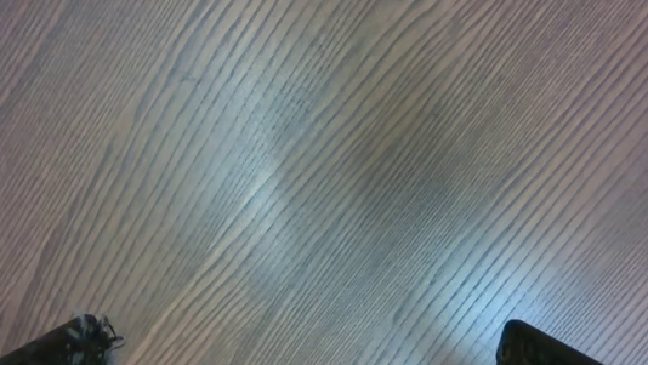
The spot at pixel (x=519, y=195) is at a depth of 334 mm.
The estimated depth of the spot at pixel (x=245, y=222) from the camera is 334 mm.
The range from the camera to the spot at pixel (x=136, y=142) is 323 mm.
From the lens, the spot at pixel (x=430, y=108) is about 324 mm away.
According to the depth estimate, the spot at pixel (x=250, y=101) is 321 mm from the camera.
